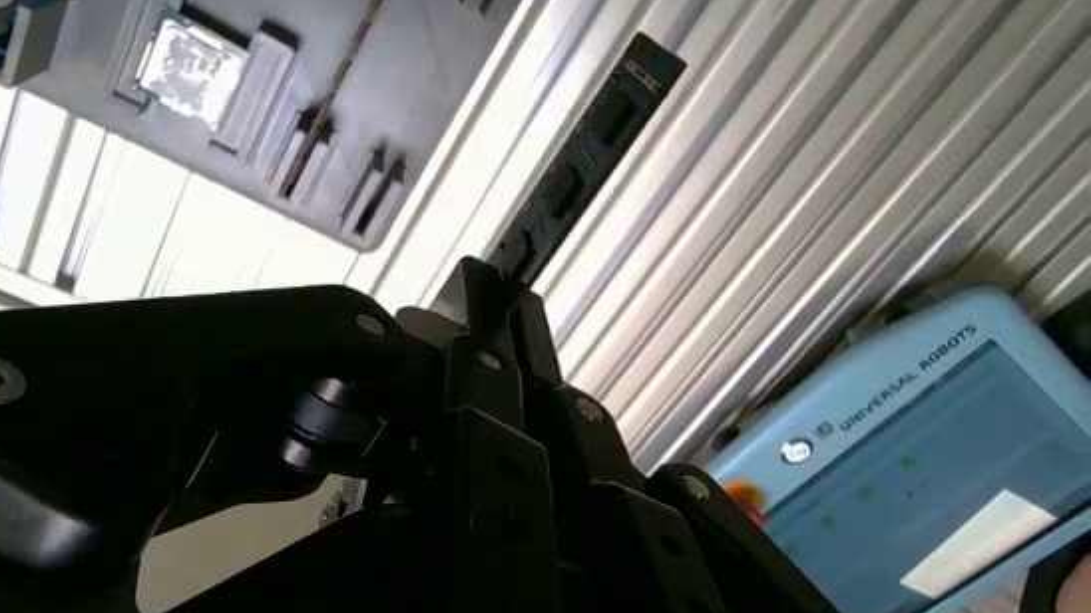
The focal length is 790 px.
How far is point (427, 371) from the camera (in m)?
0.112
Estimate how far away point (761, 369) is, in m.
0.432
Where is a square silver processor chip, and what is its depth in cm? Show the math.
Location: (190, 70)
Opposite edges: (148, 48), (233, 91)
Apparent size = √((233 − 148)² + (91 − 48)²) = 95 px
Physical size ≈ 3.7 cm
Depth = focal length × physical size / apparent size = 790 × 3.7 / 95 = 30.8 cm
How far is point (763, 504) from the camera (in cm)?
43.4
